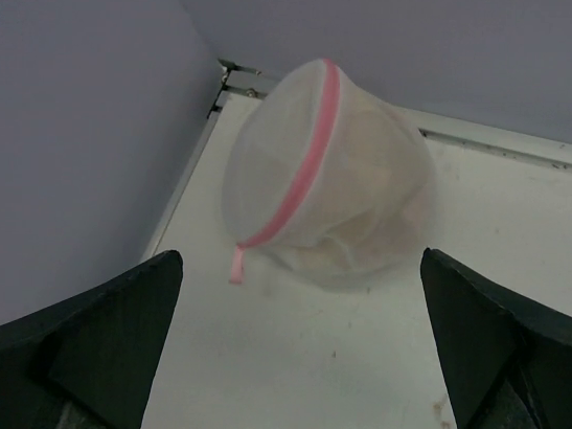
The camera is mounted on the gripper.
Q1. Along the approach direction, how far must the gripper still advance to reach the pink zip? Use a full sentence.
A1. Along where the gripper points, the separation between its tips and the pink zip is 10.0 centimetres.

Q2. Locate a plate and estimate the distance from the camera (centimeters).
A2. I can't find the plate in this picture.

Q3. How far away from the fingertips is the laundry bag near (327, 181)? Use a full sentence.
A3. The straight-line distance between the gripper tips and the laundry bag near (327, 181) is 11.5 centimetres.

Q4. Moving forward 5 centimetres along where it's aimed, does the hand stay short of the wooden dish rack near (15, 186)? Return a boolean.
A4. I can't find the wooden dish rack in this picture.

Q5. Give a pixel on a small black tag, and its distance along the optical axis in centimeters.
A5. There isn't a small black tag in this view.

